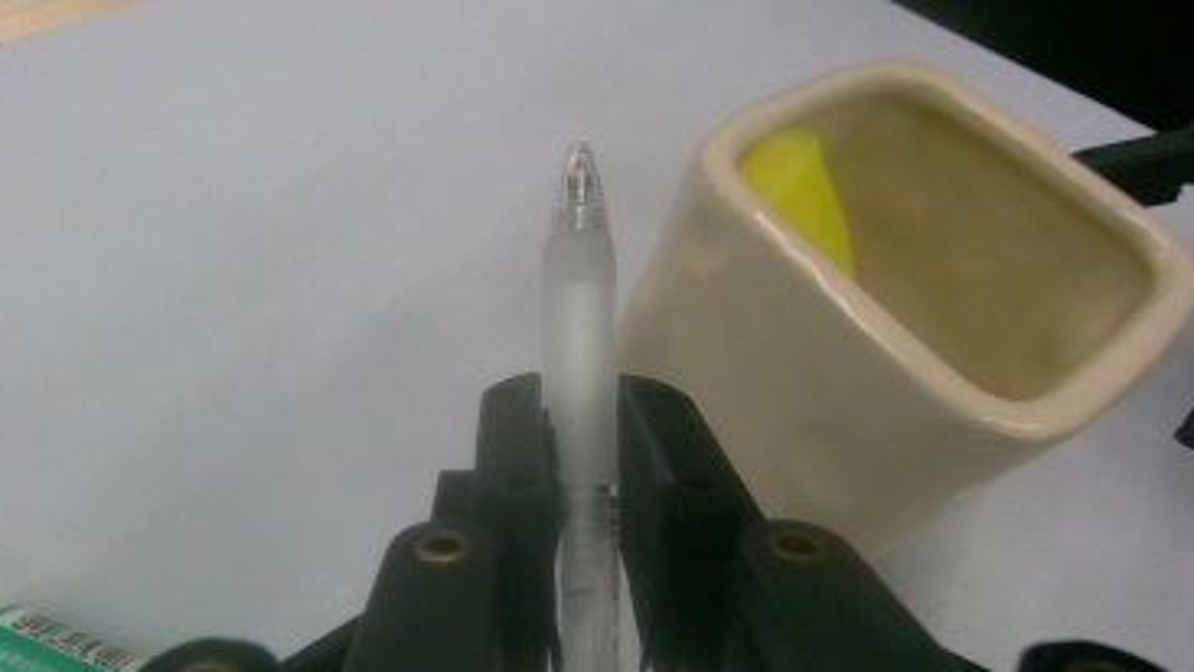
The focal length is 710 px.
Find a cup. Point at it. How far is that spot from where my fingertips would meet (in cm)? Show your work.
Where the fingertips would meet: at (573, 438), depth: about 11.4 cm
Cup: at (885, 383), depth: about 11.4 cm
Ahead = object depth - fingertip depth = 11.4 - 11.4 = 0.0 cm
Right of the fingertips: about 5.1 cm
Down from the fingertips: about -0.9 cm
Total distance = sqrt(ahead^2 + right^2 + down^2) = sqrt(0.0^2 + 5.1^2 + (-0.9)^2) = 5.2 cm
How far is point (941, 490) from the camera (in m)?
0.12
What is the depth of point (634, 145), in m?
0.31
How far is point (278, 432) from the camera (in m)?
0.21
